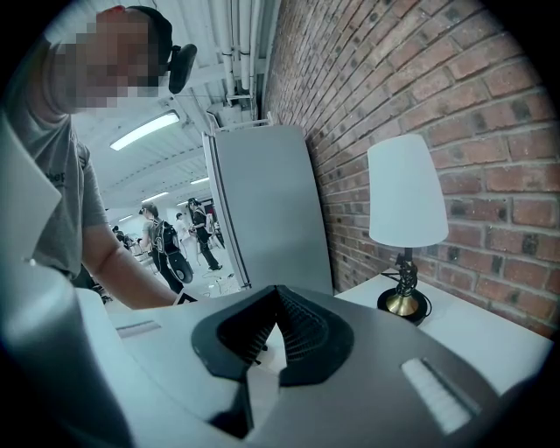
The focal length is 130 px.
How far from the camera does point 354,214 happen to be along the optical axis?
1.838ft

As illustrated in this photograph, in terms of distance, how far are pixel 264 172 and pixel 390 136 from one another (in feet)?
1.80

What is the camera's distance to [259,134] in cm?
62.5

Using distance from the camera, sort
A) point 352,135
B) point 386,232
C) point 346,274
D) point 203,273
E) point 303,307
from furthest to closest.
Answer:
point 203,273
point 346,274
point 352,135
point 386,232
point 303,307

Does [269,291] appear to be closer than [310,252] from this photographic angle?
Yes

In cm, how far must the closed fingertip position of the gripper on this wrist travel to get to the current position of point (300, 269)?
68.3

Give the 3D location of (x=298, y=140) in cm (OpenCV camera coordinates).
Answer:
(10.9, -46.3, 67.2)

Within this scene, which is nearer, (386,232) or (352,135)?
(386,232)

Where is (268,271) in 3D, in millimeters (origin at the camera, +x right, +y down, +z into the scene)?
(-61, 269, 699)

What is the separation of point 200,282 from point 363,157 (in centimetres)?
317.7

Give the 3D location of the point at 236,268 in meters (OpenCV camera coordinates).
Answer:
(-0.227, 0.242, 0.666)

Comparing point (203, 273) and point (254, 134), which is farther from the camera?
point (203, 273)

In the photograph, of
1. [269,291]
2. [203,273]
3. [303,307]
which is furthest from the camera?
[203,273]

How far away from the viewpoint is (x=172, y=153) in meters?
2.44

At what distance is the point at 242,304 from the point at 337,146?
2.238ft

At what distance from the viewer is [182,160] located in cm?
265.0

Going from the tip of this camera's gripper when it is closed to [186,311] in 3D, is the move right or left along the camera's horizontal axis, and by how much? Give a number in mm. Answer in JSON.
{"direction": "left", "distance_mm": 42}

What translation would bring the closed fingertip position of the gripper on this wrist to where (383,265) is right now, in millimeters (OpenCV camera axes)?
(427, 120, 333)

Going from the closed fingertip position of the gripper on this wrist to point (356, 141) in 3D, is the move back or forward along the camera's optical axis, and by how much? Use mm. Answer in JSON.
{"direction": "forward", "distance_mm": 316}

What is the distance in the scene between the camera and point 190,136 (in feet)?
7.07

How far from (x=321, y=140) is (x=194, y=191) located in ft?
12.00

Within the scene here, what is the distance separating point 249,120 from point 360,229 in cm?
229.2

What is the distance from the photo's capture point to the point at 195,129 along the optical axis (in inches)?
78.14

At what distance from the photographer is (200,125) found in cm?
194.5

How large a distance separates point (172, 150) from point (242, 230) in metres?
3.31

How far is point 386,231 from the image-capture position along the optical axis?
19.1cm

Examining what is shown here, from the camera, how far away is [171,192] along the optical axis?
3078 mm
